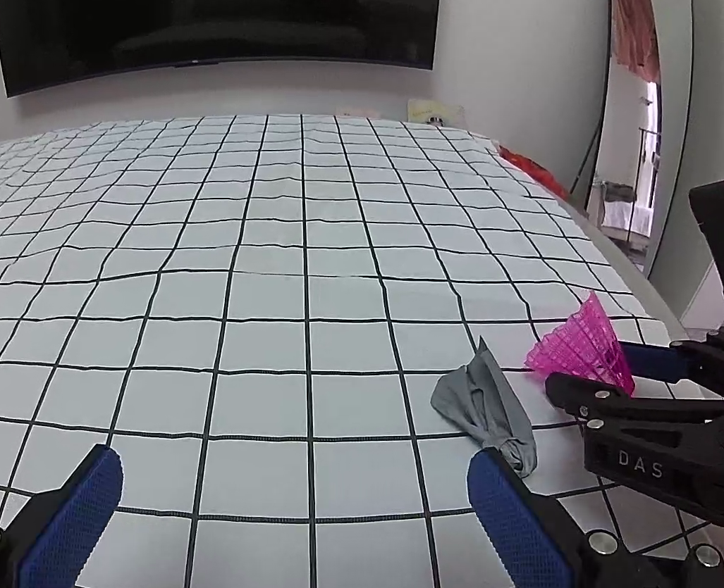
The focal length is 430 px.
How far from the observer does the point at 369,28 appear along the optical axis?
109.8cm

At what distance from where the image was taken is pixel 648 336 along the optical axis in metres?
0.27

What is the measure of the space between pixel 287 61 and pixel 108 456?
132.9 cm

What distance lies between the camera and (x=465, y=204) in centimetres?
38.4

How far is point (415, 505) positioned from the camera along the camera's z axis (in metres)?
0.16

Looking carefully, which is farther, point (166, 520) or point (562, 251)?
point (562, 251)

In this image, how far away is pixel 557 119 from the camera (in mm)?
1326

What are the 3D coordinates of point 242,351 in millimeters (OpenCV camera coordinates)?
(-61, 30, 216)

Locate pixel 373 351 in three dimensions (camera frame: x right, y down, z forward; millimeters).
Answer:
(7, 30, 227)

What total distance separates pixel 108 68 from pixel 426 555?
144.6 centimetres

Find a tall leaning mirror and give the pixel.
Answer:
[641,90]

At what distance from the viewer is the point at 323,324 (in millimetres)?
239

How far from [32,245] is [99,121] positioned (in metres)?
1.23

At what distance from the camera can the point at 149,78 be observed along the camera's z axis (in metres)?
1.13

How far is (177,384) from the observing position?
19.3 cm

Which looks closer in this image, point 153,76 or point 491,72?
point 153,76

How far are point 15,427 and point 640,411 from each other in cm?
28.0

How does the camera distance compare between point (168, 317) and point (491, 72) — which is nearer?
point (168, 317)

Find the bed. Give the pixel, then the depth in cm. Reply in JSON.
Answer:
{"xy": [225, 294], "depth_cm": 24.9}
